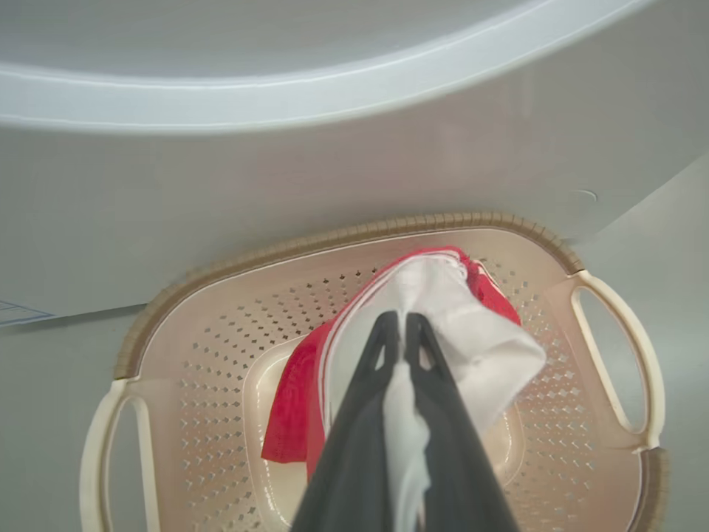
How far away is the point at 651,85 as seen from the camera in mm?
152

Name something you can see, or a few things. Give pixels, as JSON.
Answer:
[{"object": "cream basket", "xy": [613, 369]}]

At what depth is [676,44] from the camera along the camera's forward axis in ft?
0.424

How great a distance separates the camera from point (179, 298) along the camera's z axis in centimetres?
22.4

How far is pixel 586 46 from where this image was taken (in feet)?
0.431

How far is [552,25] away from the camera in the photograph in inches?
4.87

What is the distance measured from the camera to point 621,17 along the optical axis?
119 millimetres

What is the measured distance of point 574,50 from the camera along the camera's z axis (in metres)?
0.134

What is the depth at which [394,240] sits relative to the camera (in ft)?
0.806
